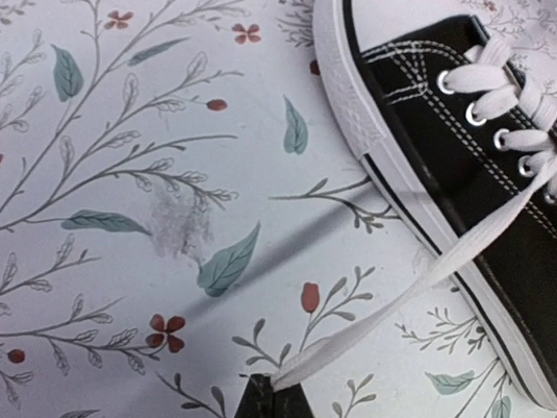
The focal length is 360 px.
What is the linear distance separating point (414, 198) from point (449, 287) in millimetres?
47

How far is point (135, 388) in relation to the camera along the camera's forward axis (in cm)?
10.9

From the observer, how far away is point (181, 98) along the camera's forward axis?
13.7 centimetres

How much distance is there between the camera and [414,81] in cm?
12.0

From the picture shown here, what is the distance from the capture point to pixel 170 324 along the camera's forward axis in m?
0.117

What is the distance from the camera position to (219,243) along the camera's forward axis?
0.127 meters

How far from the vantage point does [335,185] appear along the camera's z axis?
0.142 m

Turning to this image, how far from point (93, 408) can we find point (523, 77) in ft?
0.684

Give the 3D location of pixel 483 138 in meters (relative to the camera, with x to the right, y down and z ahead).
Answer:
(0.082, -0.028, 0.124)

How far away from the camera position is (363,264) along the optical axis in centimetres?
13.6

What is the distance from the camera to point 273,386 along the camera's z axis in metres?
0.085

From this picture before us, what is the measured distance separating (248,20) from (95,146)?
0.091 meters

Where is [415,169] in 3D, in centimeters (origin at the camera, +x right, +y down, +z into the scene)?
(5.0, -1.4, 12.2)

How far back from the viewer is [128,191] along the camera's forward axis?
12.5 cm

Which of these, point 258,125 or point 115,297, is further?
point 258,125

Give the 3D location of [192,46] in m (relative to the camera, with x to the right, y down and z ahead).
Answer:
(-0.038, -0.072, 0.144)

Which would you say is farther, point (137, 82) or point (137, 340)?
point (137, 82)

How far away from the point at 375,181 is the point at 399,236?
25 mm

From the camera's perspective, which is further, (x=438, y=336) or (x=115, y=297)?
(x=438, y=336)

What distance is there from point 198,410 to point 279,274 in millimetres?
59

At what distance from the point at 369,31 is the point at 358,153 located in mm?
49
